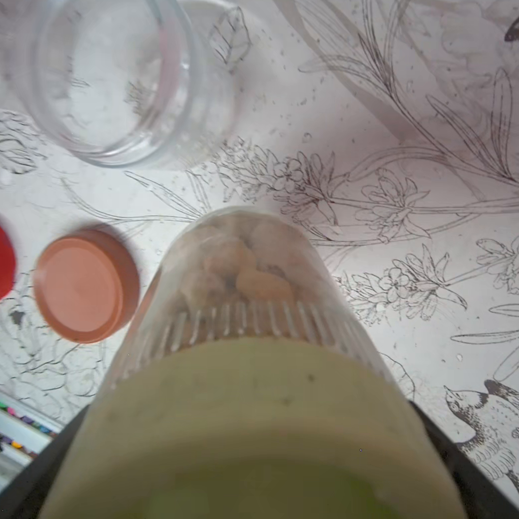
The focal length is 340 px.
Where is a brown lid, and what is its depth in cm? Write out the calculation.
Position in the image: (87, 275)
Opposite edges: (69, 235), (104, 338)
Apparent span = sqrt((104 - 69)^2 + (338 - 235)^2) = 109 px
Physical span ≈ 7.9 cm
Distance = focal length * physical span / apparent span = 340 * 7.9 / 109 = 24.6 cm
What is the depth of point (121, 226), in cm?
26.7
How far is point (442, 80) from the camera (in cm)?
21.0
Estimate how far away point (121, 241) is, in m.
0.269
